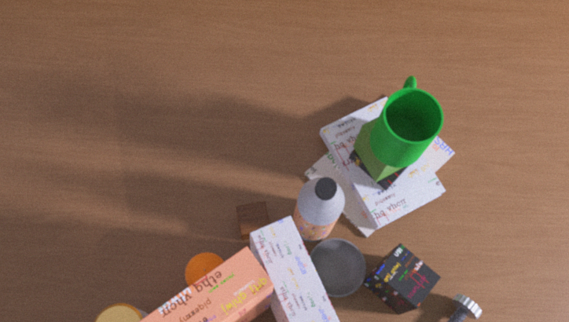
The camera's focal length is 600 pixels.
How far is pixel (146,107) from where the picture was taken (millimetres)? Tell me briefly. Answer: Pixel (146,107) lies at roughly 1062 mm from the camera.
Which of the two, the box located at (294,287) or the bowl located at (339,266), is further from the camera? Answer in a sentence. Answer: Between the bowl located at (339,266) and the box located at (294,287), the one that lies farther from the camera is the bowl.
I'm checking: the bottle located at (317,208) further than 1900 mm from the camera? Answer: No
distance camera pixel (156,181)
In millimetres, please. Tell me briefly. Answer: In camera coordinates, pixel (156,181) has a depth of 1019 mm.
Estimate depth: pixel (299,229). In millimetres, please. Tell me briefly. Answer: Along the camera's viewing axis, pixel (299,229) is 963 mm out.
In terms of distance to the camera, which is greater: pixel (191,278) or pixel (270,20)? Answer in a sentence. Answer: Looking at pixel (191,278) and pixel (270,20), the one further back is pixel (270,20).
Pixel (405,198): more than 640 mm from the lens or not? Answer: Yes
